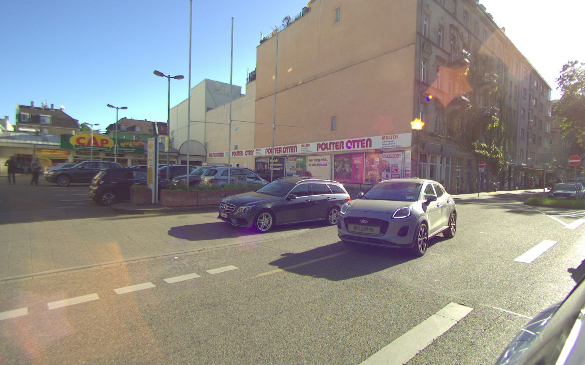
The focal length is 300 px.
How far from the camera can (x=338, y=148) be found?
94.1 feet

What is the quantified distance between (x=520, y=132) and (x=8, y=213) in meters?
52.5

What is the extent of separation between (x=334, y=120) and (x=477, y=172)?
624 inches

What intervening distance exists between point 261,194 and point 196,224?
7.00 feet

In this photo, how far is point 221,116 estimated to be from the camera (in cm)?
5306

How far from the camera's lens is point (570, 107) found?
44955 millimetres

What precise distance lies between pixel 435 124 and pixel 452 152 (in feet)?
13.0

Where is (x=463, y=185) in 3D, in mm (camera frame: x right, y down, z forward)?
(17081, 657, 29504)

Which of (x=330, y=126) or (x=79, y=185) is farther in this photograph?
(x=330, y=126)

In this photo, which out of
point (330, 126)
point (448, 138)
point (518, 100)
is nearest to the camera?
point (448, 138)

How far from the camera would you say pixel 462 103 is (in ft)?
83.1

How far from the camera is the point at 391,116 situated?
78.1 feet

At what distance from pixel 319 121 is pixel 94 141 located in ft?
115

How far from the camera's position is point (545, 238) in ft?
24.9

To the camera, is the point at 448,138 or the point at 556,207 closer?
the point at 556,207

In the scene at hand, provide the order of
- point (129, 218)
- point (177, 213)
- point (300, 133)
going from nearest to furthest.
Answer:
point (129, 218)
point (177, 213)
point (300, 133)

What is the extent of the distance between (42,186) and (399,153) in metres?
23.7

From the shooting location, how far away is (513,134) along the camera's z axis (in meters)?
39.5

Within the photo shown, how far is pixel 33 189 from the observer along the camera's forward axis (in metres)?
16.6

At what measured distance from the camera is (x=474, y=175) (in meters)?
31.3

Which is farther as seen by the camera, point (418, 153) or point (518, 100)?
point (518, 100)

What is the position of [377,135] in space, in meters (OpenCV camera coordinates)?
(7.31, -3.44, 24.92)

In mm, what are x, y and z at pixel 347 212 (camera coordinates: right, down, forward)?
(1270, 692, 6531)
